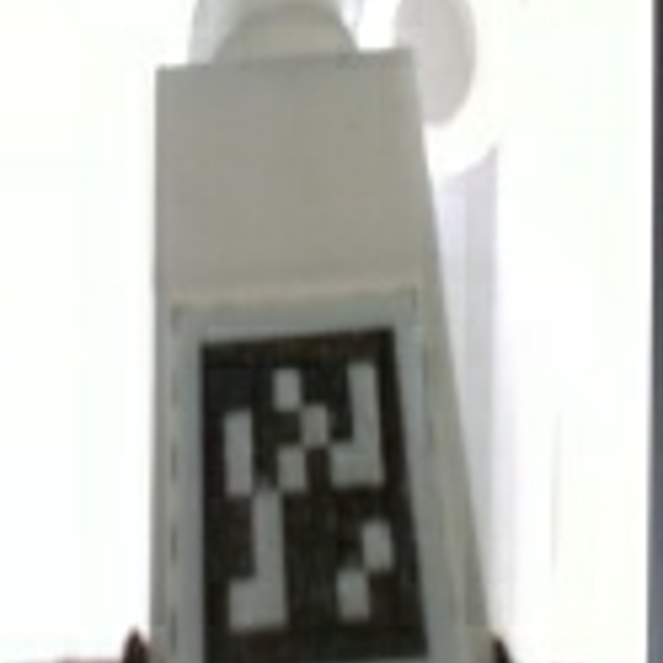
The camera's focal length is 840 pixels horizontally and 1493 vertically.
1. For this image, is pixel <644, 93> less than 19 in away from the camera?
Yes.
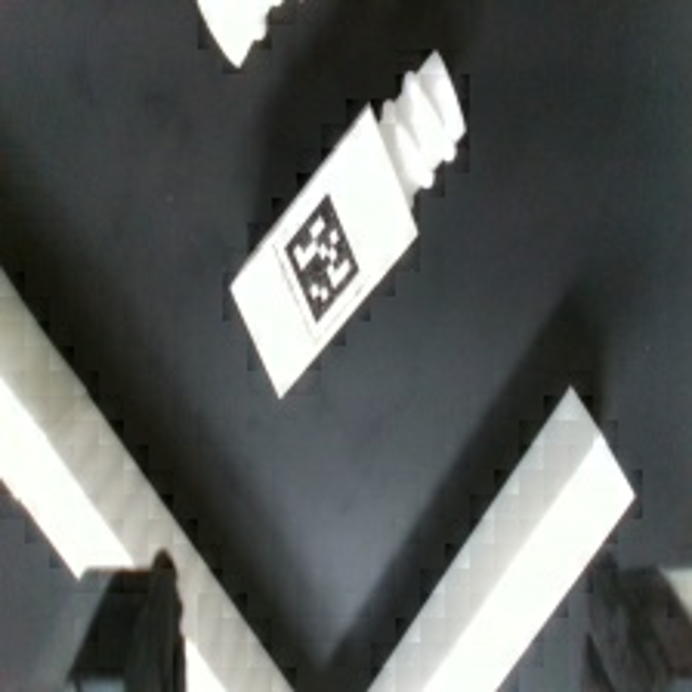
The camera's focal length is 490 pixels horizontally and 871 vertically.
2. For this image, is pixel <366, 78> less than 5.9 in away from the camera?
No.
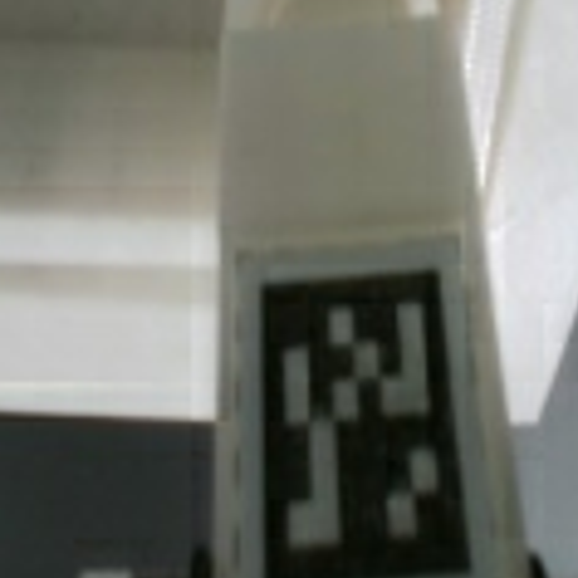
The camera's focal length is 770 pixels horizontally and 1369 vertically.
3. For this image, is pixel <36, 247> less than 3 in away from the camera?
No.
